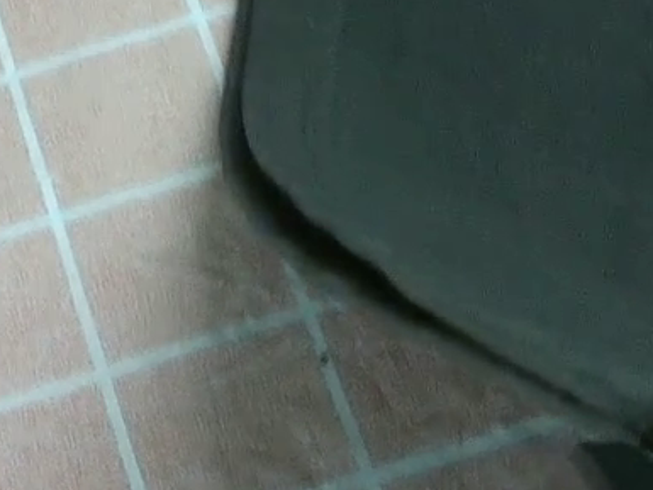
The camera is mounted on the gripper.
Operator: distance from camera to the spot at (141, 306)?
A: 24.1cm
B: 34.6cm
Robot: B
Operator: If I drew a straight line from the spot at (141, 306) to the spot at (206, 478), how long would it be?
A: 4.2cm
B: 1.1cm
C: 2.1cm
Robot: A
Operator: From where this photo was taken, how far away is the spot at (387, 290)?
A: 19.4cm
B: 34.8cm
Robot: B
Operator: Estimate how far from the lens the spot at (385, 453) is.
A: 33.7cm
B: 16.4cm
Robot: A
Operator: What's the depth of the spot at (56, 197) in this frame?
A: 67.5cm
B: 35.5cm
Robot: B
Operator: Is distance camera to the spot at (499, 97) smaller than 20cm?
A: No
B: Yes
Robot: A
